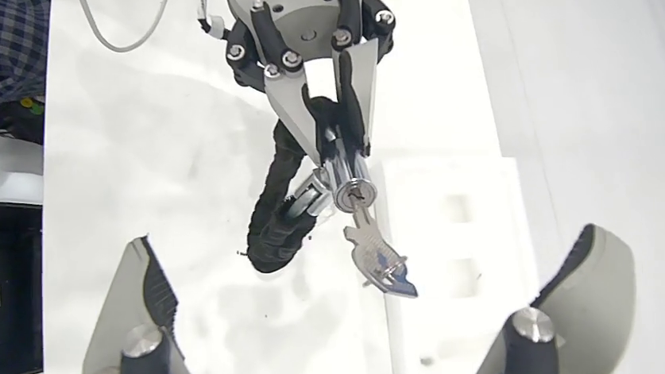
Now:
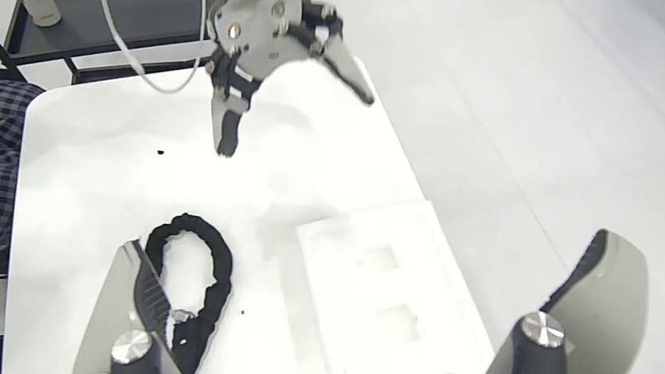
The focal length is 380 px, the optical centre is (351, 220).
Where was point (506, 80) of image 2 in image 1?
[553, 20]
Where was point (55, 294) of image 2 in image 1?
[102, 182]
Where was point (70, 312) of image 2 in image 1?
[121, 206]
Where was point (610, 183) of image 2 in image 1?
[619, 155]
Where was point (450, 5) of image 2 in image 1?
out of view
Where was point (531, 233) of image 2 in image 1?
[537, 188]
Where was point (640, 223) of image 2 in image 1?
[633, 200]
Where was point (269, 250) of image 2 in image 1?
hidden
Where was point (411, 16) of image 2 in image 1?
out of view
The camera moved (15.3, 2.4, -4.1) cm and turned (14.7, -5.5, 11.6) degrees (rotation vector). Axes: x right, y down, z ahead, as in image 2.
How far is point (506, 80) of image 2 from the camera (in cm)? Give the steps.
In image 1: (553, 20)
Lens distortion: too large to triangulate
Depth by eye ≈ 164.3 cm
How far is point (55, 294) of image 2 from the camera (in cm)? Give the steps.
In image 1: (102, 182)
Lens distortion: too large to triangulate
Depth by eye ≈ 47.9 cm
